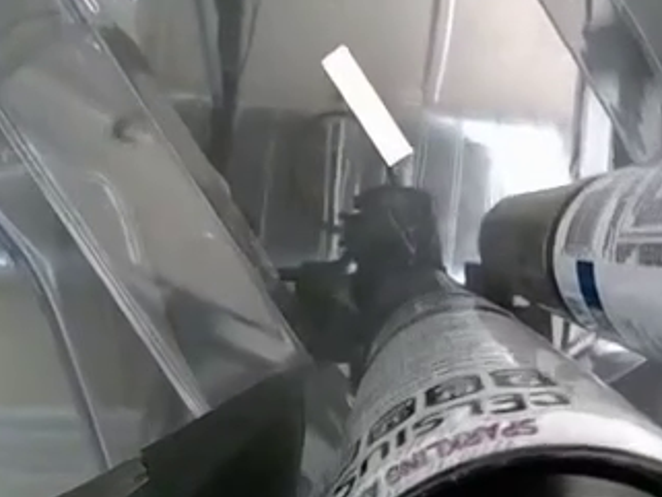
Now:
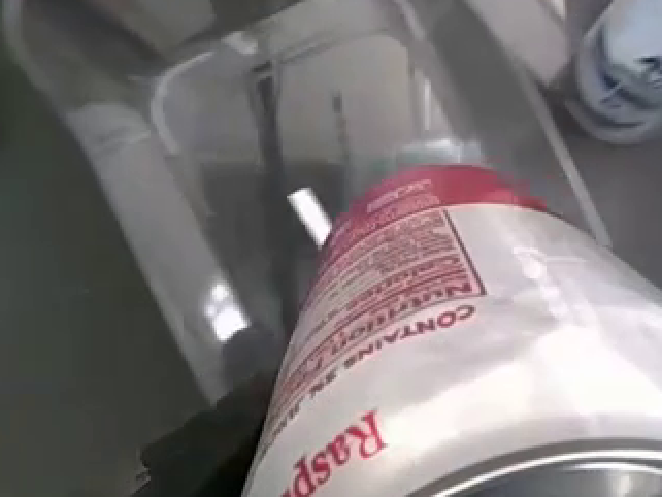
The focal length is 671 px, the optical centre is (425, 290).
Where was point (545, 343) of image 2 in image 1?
moved
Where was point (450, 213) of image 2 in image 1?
moved
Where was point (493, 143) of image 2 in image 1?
hidden
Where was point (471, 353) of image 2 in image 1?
moved
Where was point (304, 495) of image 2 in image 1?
moved
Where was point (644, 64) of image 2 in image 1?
out of view
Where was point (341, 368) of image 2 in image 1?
moved
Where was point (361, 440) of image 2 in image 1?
moved
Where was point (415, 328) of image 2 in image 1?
moved
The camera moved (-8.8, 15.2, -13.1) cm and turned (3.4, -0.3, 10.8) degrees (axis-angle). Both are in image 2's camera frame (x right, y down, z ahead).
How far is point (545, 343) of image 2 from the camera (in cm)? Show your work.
Same point in image 1: it moved, so can't triangulate
Depth ~ 7.2 cm
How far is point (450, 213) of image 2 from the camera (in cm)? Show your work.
Same point in image 1: it moved, so can't triangulate
Depth ~ 10.7 cm
